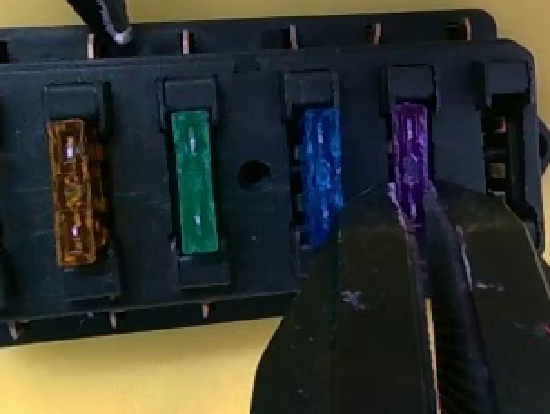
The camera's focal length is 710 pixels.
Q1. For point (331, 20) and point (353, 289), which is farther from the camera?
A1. point (331, 20)

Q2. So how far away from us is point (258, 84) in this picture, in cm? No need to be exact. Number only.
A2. 10

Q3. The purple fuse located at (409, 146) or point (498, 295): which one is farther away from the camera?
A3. purple fuse located at (409, 146)

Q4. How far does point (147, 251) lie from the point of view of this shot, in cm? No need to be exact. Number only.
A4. 10

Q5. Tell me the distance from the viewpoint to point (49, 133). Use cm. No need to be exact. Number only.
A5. 10

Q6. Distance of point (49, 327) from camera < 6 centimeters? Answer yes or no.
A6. No.

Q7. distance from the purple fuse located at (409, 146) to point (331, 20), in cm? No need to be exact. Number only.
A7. 3

